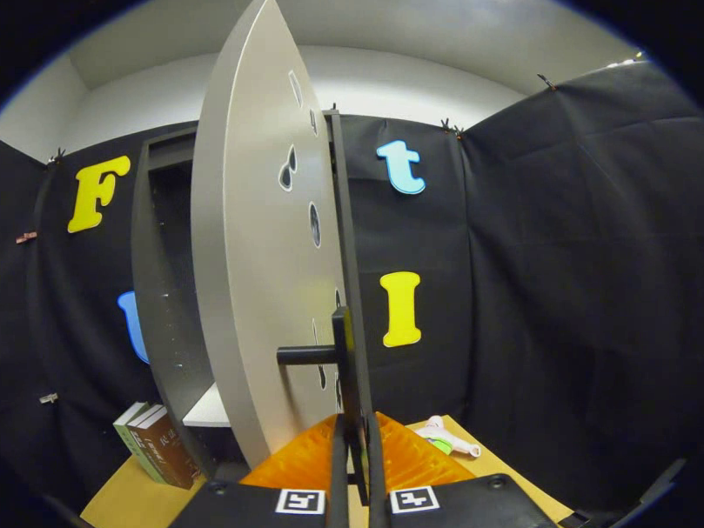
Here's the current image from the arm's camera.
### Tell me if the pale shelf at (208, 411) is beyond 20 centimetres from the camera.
yes

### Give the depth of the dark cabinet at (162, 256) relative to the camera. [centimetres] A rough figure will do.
48 centimetres

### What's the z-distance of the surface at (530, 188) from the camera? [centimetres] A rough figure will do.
81 centimetres

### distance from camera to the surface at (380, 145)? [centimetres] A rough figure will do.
102 centimetres

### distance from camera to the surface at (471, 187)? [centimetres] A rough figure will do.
111 centimetres

